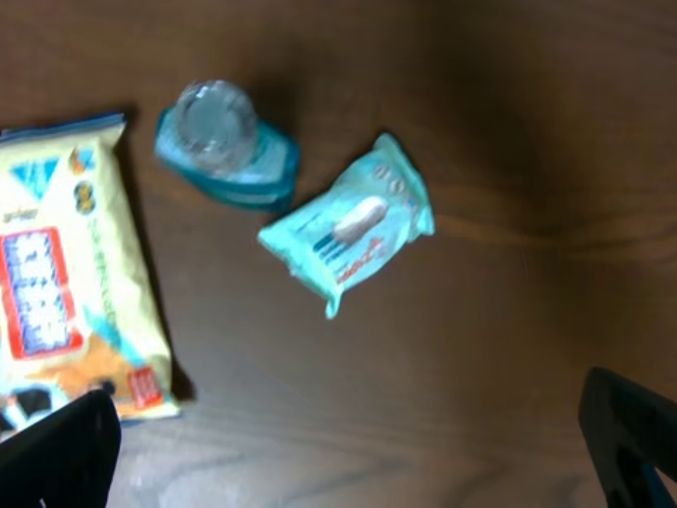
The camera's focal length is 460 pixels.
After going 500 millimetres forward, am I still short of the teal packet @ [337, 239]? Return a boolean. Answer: False
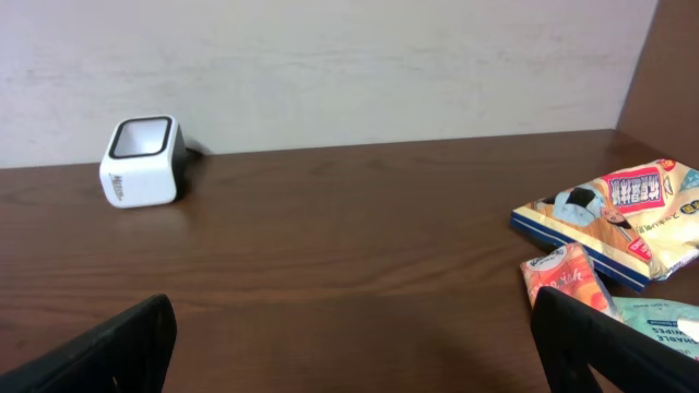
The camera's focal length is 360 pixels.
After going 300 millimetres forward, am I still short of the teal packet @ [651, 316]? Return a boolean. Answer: False
